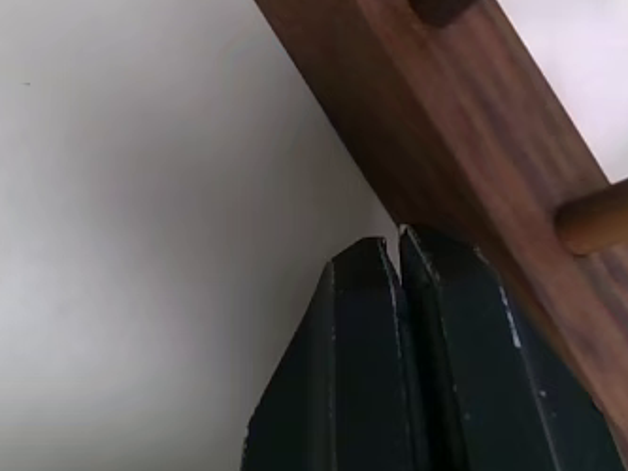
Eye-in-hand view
Q1. Find the distance between the surface at (165, 341) and the camera.
A1. Relative to the camera, the surface at (165, 341) sits at a depth of 9.7 cm.

Q2. Find the distance between the surface at (155, 53) and the surface at (136, 168).
A2. The segment joining the surface at (155, 53) and the surface at (136, 168) has a length of 1.8 cm.

Q3. How far away does the surface at (219, 117) sit from the point where this was shot?
A3. The surface at (219, 117) lies at roughly 10.7 cm from the camera.

Q4. Does the surface at (155, 53) fall at a range of less than 21 cm from the camera? Answer yes or no.
A4. yes

Q5. Is the separation between the surface at (163, 364) and the camera under 6 cm? Answer yes or no.
A5. no

Q6. The surface at (357, 19) to the surface at (165, 341), how far?
A6. The surface at (357, 19) and the surface at (165, 341) sit about 5.1 cm from each other.

